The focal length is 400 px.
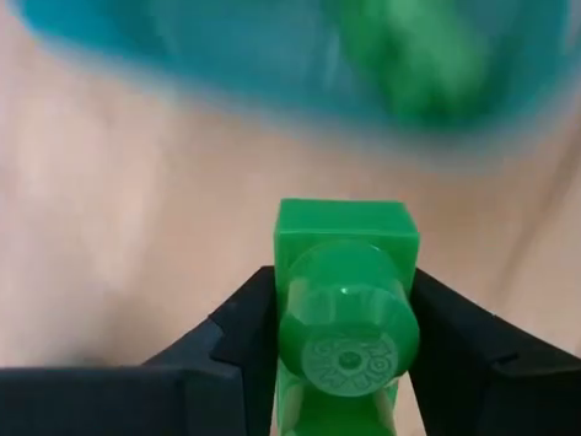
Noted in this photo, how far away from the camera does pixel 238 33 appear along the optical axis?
0.196m

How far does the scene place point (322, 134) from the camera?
0.195 metres

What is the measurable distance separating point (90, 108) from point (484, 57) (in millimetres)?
206

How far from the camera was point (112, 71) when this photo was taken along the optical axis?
0.220 m

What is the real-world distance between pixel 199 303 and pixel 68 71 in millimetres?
151

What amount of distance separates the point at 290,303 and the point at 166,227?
166 mm

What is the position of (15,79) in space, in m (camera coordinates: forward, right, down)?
(0.237, -0.161, -0.081)

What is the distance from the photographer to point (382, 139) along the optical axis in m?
0.188

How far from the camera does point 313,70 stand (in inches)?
7.50

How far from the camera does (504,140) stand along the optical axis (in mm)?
175

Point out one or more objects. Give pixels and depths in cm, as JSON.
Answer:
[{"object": "green block", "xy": [345, 242], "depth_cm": 8.2}]

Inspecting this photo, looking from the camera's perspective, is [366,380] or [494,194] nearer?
[366,380]

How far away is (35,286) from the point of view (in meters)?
0.256

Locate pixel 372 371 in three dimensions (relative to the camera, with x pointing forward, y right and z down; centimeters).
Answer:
(7.0, 1.5, 2.7)

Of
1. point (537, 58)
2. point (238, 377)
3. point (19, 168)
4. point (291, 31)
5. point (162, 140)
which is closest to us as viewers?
point (238, 377)

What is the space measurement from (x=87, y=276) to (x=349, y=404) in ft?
0.695

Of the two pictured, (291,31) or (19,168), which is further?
(19,168)

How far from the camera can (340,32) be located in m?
0.185
